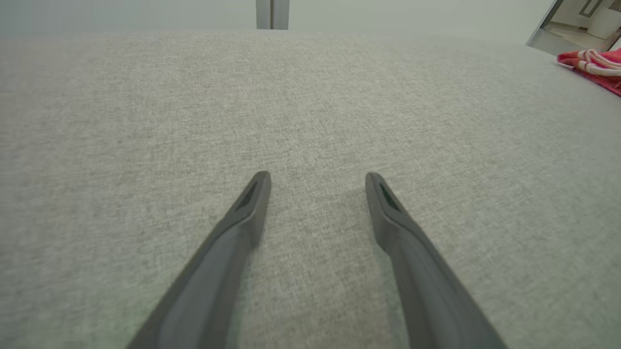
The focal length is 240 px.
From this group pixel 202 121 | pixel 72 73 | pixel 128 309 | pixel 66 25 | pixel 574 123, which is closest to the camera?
pixel 128 309

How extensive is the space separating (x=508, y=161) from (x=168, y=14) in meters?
0.605

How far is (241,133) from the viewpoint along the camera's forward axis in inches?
4.89

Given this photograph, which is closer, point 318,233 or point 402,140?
point 318,233

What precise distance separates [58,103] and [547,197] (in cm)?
27.5

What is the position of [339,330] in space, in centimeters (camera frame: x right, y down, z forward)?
(0.9, 5.1, 7.2)

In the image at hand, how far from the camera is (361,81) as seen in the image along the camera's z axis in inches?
7.10

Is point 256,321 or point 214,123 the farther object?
point 214,123

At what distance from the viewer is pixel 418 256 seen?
0.065 m

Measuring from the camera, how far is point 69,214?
0.084m

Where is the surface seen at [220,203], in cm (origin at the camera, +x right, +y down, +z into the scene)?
(-3.6, 1.5, 9.5)

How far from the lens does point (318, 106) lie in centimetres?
14.9

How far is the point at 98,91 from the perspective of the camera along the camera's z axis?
0.135 metres

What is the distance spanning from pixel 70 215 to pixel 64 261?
0.019 metres

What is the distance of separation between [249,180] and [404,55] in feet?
0.710

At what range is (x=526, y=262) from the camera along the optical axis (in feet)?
0.315

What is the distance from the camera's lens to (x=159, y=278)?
75mm

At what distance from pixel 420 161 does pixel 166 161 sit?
0.127m

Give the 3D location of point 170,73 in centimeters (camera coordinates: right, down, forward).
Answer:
(-9.5, -6.2, 15.7)

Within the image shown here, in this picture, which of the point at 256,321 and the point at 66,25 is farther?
the point at 66,25

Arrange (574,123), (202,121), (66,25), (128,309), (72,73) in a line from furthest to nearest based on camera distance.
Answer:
(66,25) → (574,123) → (72,73) → (202,121) → (128,309)

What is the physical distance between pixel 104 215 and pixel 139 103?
2.89 inches

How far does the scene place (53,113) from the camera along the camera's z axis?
11.8cm
